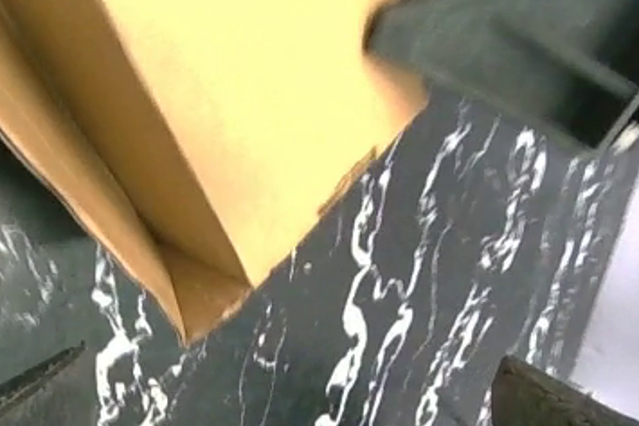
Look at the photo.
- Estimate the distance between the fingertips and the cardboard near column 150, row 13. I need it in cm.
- That's about 8.0 cm.
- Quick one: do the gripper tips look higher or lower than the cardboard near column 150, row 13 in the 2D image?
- In the 2D image, the gripper tips appear lower than the cardboard near column 150, row 13.
